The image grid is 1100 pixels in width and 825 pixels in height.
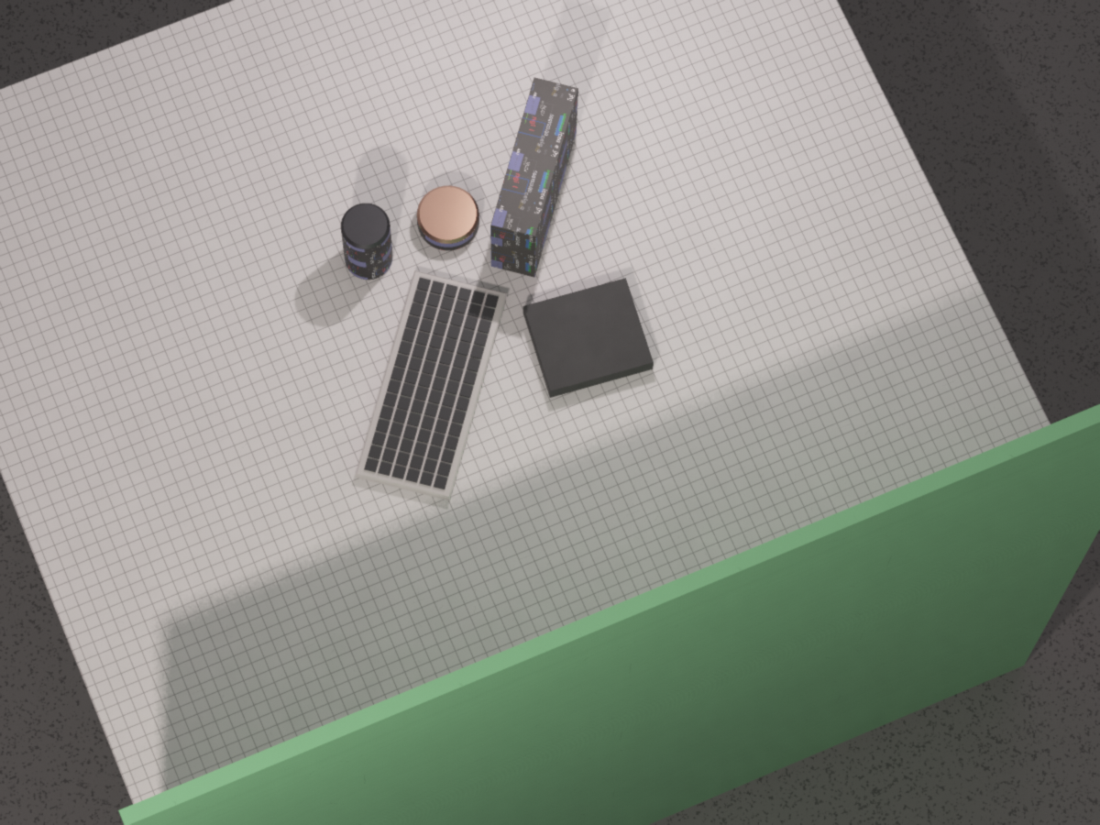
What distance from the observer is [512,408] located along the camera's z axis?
4636 millimetres

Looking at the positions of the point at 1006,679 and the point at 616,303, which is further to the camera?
the point at 1006,679

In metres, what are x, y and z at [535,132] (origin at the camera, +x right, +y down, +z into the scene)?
(-0.019, -0.373, 4.603)

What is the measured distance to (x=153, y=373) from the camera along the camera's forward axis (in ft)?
15.24

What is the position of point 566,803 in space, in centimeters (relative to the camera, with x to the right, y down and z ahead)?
(2.4, 54.7, 484.0)

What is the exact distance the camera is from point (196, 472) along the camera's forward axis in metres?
4.60

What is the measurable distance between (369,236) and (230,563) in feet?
1.54

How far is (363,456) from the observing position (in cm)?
459.7

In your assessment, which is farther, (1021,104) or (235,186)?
(1021,104)

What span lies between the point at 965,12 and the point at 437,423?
59.78 inches

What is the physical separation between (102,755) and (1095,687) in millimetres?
1526

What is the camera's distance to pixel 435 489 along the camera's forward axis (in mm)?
4583

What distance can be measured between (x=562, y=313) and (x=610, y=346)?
80 millimetres

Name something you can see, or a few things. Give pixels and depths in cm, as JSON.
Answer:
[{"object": "can", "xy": [367, 241], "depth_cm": 458.0}]

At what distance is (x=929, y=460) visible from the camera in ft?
15.15

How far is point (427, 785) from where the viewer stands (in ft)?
14.34

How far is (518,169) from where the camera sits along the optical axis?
4585 millimetres

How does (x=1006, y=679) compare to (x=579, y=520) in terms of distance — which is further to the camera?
(x=1006, y=679)
